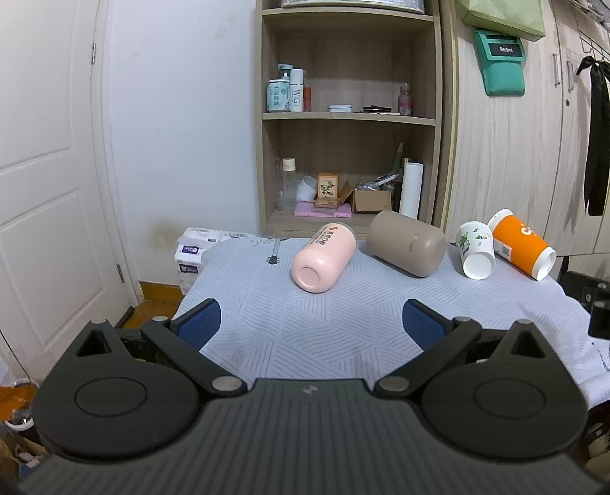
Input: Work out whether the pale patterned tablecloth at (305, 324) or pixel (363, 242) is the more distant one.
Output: Pixel (363, 242)
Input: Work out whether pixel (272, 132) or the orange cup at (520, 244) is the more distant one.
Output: Pixel (272, 132)
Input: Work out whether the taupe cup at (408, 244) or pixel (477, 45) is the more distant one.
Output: Pixel (477, 45)
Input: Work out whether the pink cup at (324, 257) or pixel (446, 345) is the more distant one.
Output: The pink cup at (324, 257)
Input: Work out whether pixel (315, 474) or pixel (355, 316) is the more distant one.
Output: Pixel (355, 316)
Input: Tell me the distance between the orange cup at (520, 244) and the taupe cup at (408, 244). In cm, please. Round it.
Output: Roughly 23 cm
